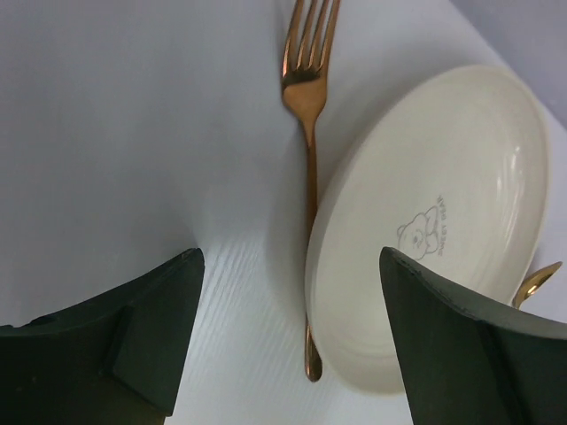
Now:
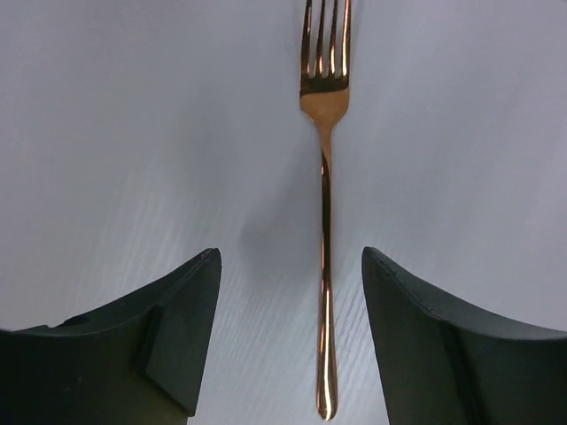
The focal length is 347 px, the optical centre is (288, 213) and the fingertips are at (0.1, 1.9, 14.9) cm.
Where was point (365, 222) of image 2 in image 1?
[353, 213]
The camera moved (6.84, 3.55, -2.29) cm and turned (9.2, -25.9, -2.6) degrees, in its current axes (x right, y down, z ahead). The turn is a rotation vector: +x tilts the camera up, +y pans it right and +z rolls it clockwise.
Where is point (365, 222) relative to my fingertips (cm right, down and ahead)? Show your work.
Match in image 1: (353, 213)
Lens distortion: small
With the camera's turn undone = (353, 213) rotated by (-9.2, 25.9, 2.6) degrees = (546, 285)
Disparity in x = 546 − 365 = 181 px
Pixels from centre = 546 − 288 = 258 px
Depth = (focal length × move right − pixels from centre × move ahead) ÷ disparity = (347 × 6.84 − 258 × (-2.29)) ÷ 181 = (2373.48 − (-590.82)) ÷ 181 = 2964.3 ÷ 181 = 16.4 cm
Right of the camera = (x − centre x) × depth ÷ focal length = (365 − 288) × 16.4 ÷ 347 = 3.6 cm
Down from the camera = (y − centre y) × depth ÷ focal length = (222 − 213) × 16.4 ÷ 347 = 0.4 cm
Offset = (right, down, depth) − fingertips = (3.6, 0.4, 16.4) − (0.1, 1.9, 14.9) = (3.5, -1.5, 1.5) cm
Between the fingers? no
